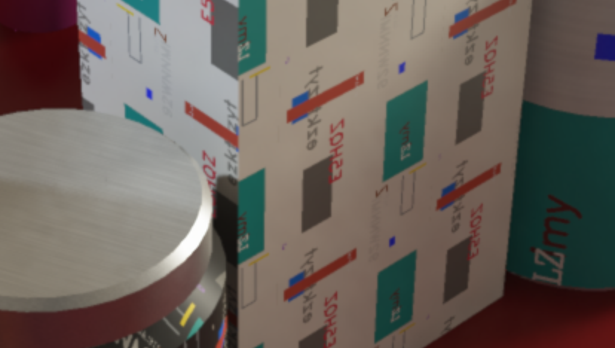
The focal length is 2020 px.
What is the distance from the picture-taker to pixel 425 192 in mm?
518

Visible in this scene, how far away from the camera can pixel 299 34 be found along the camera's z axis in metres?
0.451

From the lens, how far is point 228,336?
0.493 meters

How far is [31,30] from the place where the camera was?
673mm

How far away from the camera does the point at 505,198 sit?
547 millimetres

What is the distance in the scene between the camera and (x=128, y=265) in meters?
0.417
